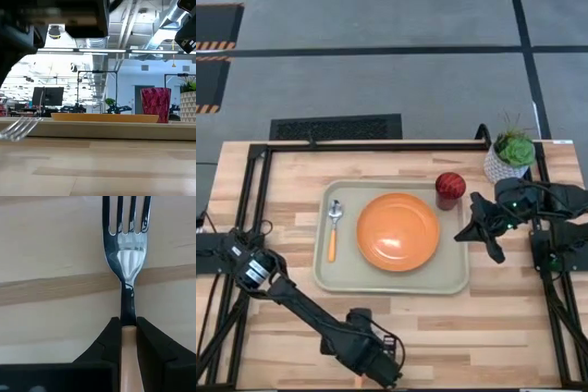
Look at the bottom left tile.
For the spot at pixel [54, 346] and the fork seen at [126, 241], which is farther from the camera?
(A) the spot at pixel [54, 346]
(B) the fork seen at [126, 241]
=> A
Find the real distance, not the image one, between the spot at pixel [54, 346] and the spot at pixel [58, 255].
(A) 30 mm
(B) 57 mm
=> B
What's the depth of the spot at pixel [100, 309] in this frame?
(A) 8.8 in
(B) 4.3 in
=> B
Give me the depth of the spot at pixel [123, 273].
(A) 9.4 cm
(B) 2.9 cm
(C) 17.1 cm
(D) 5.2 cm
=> A
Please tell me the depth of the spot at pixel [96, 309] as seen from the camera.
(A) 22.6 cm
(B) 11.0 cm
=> B
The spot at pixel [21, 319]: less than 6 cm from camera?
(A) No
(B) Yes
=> A
